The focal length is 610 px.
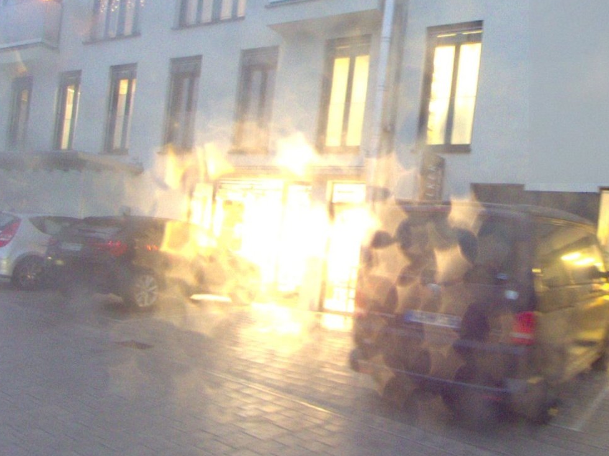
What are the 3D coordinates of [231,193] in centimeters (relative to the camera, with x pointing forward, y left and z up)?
(1529, 174, 79)

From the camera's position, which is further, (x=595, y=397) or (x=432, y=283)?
(x=595, y=397)

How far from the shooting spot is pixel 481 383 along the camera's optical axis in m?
4.97

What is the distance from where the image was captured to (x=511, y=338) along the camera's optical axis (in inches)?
193

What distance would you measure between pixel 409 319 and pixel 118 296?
21.2ft

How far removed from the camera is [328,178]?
1343 cm

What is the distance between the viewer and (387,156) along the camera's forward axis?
12.6m

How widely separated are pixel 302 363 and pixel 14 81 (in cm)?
1804

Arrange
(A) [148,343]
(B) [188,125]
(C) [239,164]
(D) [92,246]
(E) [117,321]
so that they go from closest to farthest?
(A) [148,343], (E) [117,321], (D) [92,246], (C) [239,164], (B) [188,125]

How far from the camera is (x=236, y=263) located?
12.3 metres

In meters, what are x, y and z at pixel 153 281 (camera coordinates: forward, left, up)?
(10.48, 2.48, -0.87)

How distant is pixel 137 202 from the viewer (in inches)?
676

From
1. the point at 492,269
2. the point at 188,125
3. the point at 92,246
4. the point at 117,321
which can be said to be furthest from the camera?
the point at 188,125

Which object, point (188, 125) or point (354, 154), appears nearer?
point (354, 154)

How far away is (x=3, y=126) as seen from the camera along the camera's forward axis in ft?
70.5

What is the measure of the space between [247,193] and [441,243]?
32.8 feet

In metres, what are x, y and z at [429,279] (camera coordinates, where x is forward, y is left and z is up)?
(5.42, -1.13, -0.45)

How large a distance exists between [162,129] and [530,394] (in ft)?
45.0

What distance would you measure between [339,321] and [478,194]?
3536 mm

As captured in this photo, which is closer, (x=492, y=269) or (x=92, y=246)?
(x=492, y=269)

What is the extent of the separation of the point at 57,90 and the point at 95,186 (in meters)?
3.68

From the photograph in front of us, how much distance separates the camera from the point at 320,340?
8814 millimetres

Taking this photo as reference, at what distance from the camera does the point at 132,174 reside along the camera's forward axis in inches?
685
